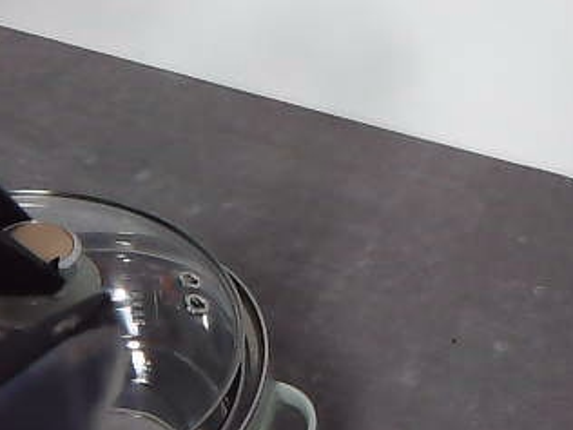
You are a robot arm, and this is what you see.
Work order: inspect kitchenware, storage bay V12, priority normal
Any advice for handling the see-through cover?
Hold it by the knob; it may be breakable
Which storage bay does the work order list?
V12
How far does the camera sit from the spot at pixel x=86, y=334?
11.9 centimetres
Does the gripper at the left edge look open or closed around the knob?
Apparently closed around it
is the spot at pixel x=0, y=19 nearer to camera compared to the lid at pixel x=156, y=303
No
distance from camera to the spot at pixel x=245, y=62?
96.6 centimetres
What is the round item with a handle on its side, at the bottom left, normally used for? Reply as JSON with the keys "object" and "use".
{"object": "cooking pot", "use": "cooking food"}
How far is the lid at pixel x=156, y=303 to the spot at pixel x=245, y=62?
46.2 centimetres
